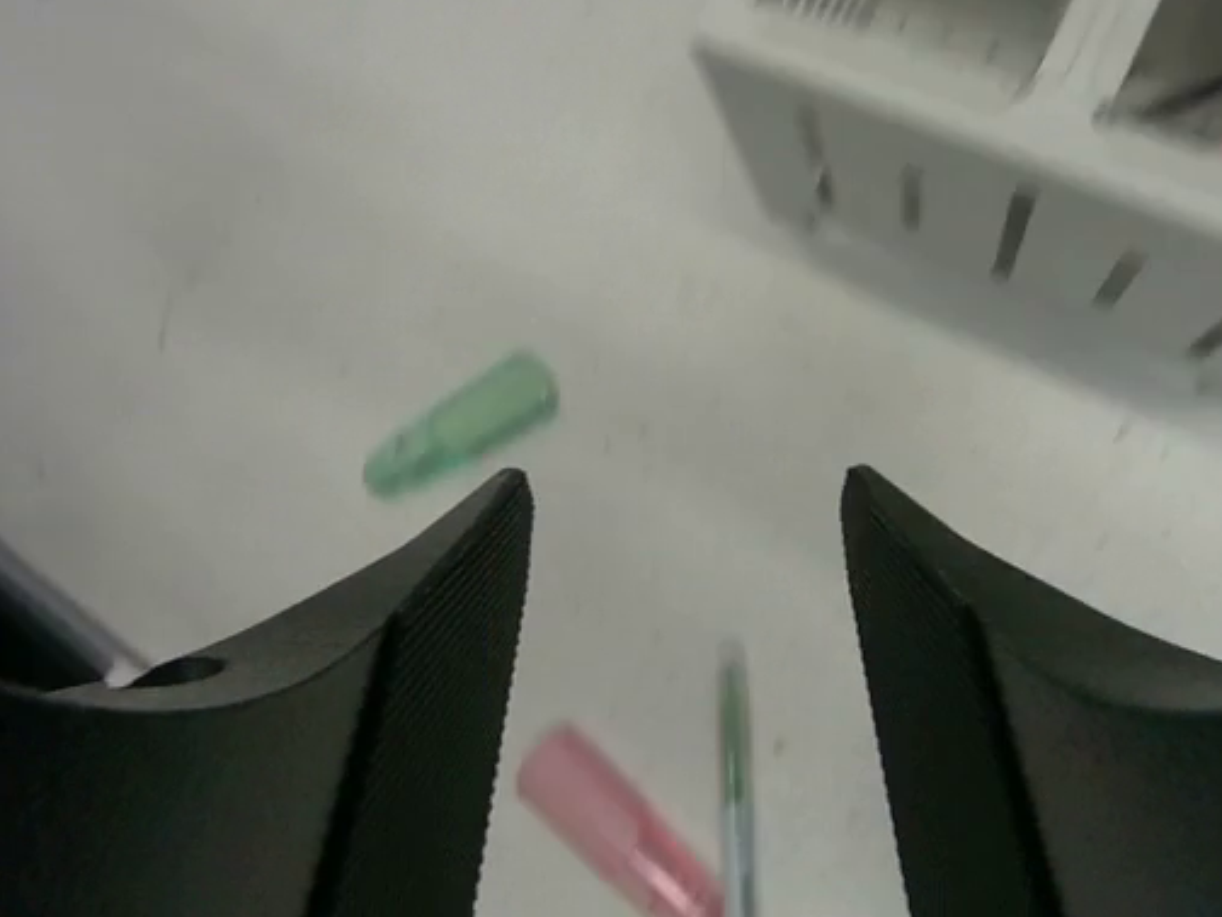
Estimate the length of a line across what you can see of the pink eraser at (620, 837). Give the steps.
Actual span: about 2.8 cm
Edge pixels: (592, 866), (651, 807)
Span in the image = sqrt((651 - 592)^2 + (866 - 807)^2) = 83 px
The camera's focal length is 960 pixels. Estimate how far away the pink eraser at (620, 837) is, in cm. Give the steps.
Depth = focal length * actual span / span in the image = 960 * 2.8 / 83 = 32.4 cm
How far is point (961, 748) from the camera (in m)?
0.090
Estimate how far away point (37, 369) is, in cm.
43.9
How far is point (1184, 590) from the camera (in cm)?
31.1
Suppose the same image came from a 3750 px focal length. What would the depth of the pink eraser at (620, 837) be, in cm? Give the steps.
Depth = focal length * actual span / span in the image = 3750 * 2.8 / 83 = 126.5 cm
